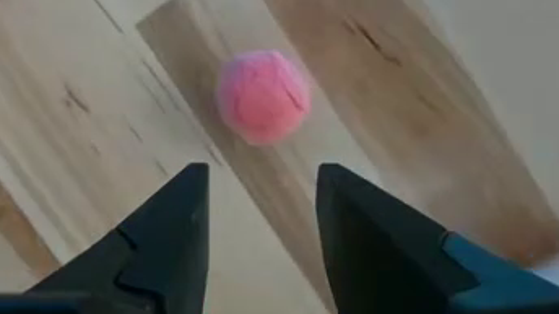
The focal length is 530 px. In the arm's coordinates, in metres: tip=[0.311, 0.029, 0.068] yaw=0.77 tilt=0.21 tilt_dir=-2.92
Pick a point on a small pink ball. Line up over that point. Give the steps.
Small pink ball: pixel (260, 95)
Spot straight below the gripper: (294, 110)
Gap right in the image ≈ -0.011 m
Gap up in the image ≈ 0.005 m
Image right, in the arm's axes = (cos(yaw), sin(yaw)) = (cos(0.77), sin(0.77)) = (0.718, 0.696)
Image up, in the arm's axes = (-sin(yaw), cos(yaw)) = (-0.696, 0.718)
Move = gap right * image right + gap up * image up = -0.011 * (0.718, 0.696) + 0.005 * (-0.696, 0.718) = (-0.011, -0.004) m
New position = tip + move = (0.311, 0.029) + (-0.011, -0.004) = (0.300, 0.025) m
Length of the move = sqrt((-0.011)^2 + (-0.004)^2) = 0.012 m
Lined up before the move (within 0.02 m)? 0.012 < 0.02, so yes
